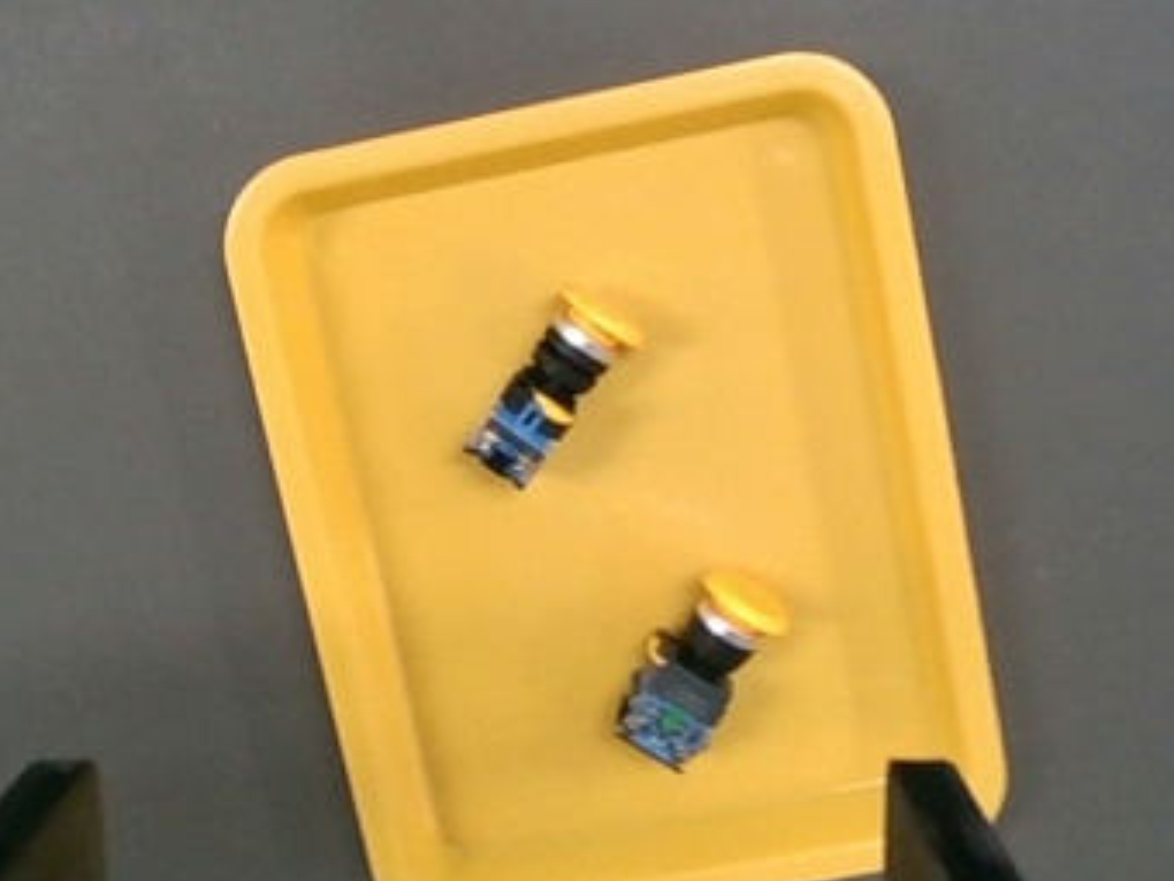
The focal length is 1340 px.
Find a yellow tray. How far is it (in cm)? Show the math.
Location: (726, 202)
Edges: (302, 571), (947, 437)
Span in pixels = √((947 − 302)² + (571 − 437)²) = 659 px
Physical span ≈ 26.4 cm
Distance from the camera = focal length × physical span / span in pixels = 1340 × 26.4 / 659 = 53.7 cm
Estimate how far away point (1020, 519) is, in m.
0.556
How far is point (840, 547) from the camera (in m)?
0.560
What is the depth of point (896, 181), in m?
0.515
